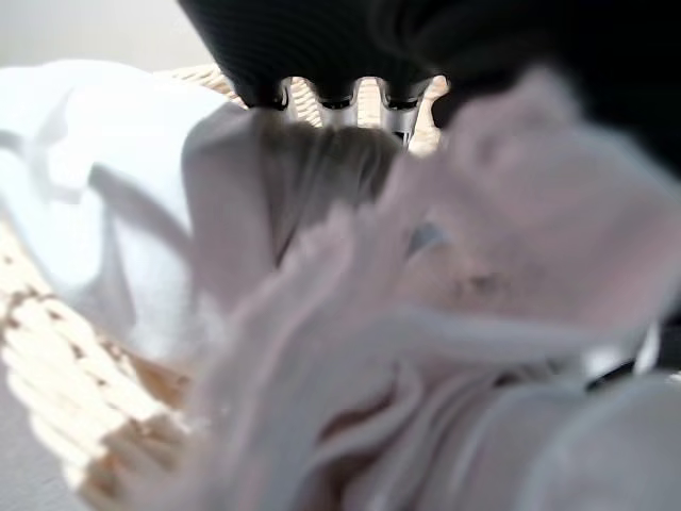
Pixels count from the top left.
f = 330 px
As for the spot at pixel 109,225 and the spot at pixel 411,33, the farther away is the spot at pixel 109,225.
The vector from the spot at pixel 202,342 to the spot at pixel 142,254 has a length of 3.6 cm.
Comparing the spot at pixel 620,366 with the spot at pixel 202,342, the object at greater depth is the spot at pixel 202,342.
The distance separating the spot at pixel 620,366 and the spot at pixel 365,258 is roughly 6.8 cm.
The z-distance from the camera to the spot at pixel 365,258 is 9.0 cm.
